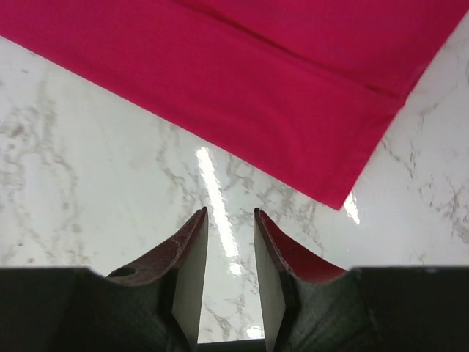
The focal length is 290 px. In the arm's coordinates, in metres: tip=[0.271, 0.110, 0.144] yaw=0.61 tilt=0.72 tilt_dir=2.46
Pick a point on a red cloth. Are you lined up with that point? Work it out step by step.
Red cloth: pixel (295, 84)
Going straight down, the gripper lands at: (263, 173)
Error right in the image ~ 0.028 m
Error up in the image ~ 0.082 m
Image right, in the arm's axes = (cos(yaw), sin(yaw)) = (cos(0.61), sin(0.61)) = (0.820, 0.573)
Image up, in the arm's axes = (-sin(yaw), cos(yaw)) = (-0.573, 0.820)
Move = error right * image right + error up * image up = 0.028 * (0.820, 0.573) + 0.082 * (-0.573, 0.820) = (-0.024, 0.083) m
New position = tip + move = (0.271, 0.110) + (-0.024, 0.083) = (0.247, 0.193) m
Length of the move = sqrt((-0.024)**2 + 0.083**2) = 0.086 m
Lined up (within 0.02 m)? 0.086 >= 0.02, so no
